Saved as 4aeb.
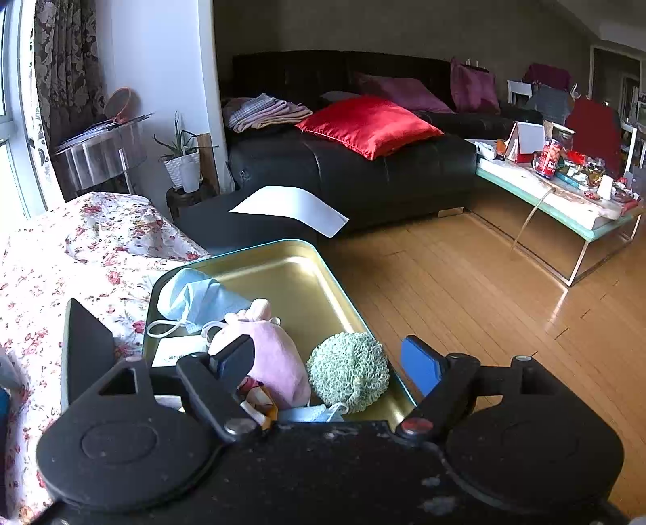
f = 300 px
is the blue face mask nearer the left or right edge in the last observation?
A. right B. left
B

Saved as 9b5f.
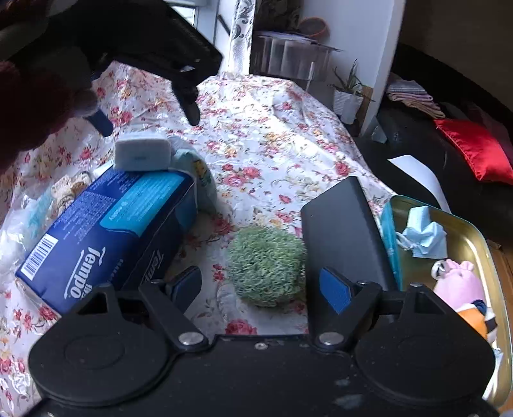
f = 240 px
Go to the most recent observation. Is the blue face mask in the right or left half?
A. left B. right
B

